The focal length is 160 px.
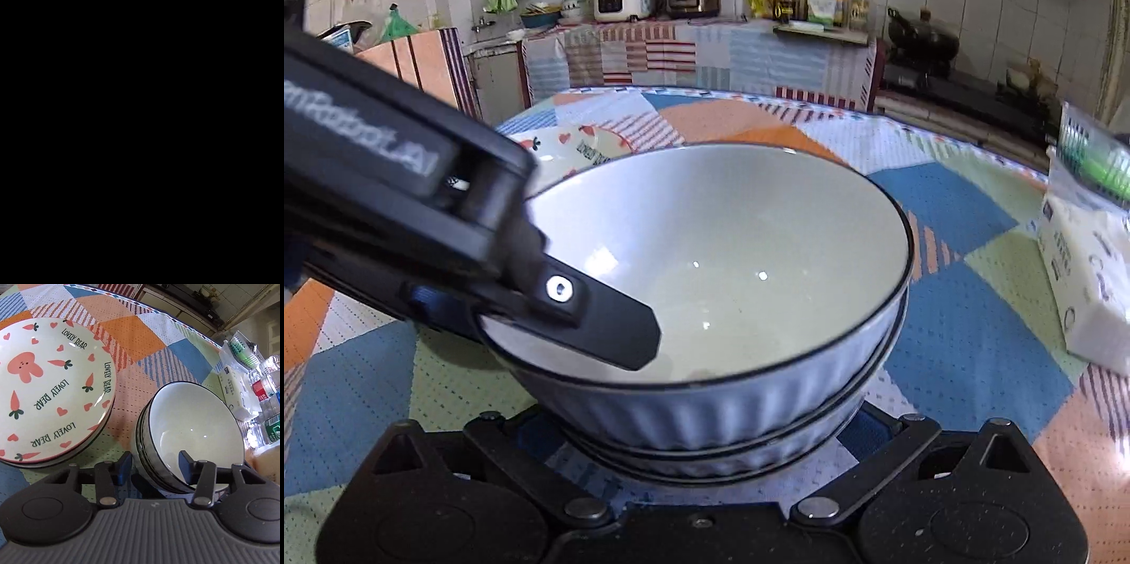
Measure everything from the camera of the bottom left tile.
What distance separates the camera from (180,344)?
0.38m

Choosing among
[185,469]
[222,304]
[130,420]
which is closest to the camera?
[185,469]

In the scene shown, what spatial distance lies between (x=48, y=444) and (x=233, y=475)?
0.501ft

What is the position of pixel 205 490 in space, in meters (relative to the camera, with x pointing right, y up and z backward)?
(0.030, -0.032, -0.067)

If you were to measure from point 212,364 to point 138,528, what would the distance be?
0.48 m

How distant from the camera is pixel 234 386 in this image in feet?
1.11

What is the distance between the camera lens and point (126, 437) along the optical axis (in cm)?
21.6

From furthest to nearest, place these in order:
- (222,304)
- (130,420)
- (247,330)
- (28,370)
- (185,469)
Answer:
(247,330), (222,304), (130,420), (28,370), (185,469)

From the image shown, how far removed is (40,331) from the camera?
0.17 metres

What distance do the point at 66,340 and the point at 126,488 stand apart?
21.8 cm

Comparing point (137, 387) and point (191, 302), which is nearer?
point (137, 387)

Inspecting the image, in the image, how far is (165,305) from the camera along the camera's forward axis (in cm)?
95.1

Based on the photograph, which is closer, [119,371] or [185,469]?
[185,469]

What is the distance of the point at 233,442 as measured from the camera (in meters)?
0.16

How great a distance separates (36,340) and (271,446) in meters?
0.54

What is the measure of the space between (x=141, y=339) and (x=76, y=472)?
0.31 metres

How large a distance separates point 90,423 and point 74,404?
39mm

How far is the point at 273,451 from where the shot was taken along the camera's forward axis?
0.29m

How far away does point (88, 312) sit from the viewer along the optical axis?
0.28 meters

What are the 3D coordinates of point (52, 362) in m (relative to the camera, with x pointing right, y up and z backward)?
(-0.117, 0.080, -0.178)

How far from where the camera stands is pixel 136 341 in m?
0.30

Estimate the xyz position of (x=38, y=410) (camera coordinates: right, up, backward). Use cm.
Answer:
(-11.2, 1.4, -15.2)

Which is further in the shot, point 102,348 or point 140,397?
point 140,397
